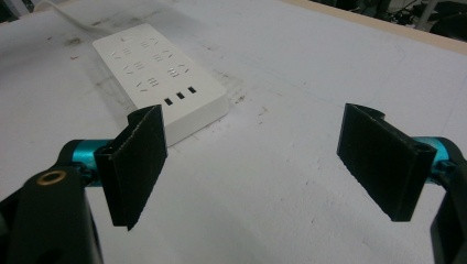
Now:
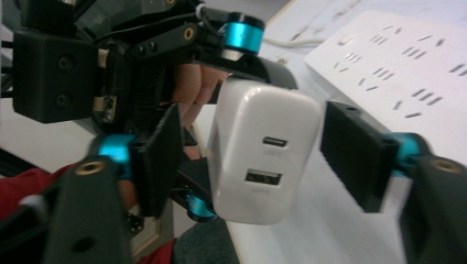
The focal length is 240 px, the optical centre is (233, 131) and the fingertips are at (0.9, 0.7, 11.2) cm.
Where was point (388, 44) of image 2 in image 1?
[148, 49]
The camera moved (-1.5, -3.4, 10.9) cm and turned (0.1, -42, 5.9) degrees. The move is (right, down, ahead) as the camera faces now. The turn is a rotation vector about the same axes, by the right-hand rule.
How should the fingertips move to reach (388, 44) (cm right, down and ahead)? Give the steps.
In image 1: (148, 49)
Lens distortion: small
Without the rotation = (148, 49) rotated by (-0.1, 42, -5.9) degrees = (324, 49)
Parallax in x = 324 − 388 = -64 px
Pixels from centre = 324 − 233 = 91 px
Depth = (focal length × move right − pixels from centre × move ahead) ÷ parallax = (240 × (-1.5) − 91 × 10.9) ÷ (-64) = (-360 − 991.9) ÷ (-64) = -1351.9 ÷ (-64) = 21.1 cm
Right of the camera ≈ 13.8 cm
Down from the camera ≈ -7.8 cm
From the fingertips = (right, down, depth) − fingertips = (13.8, -7.8, 21.1) − (0.9, 0.7, 11.2) = (12.9, -8.5, 9.9) cm
Would the fingertips close on that exact spot? no
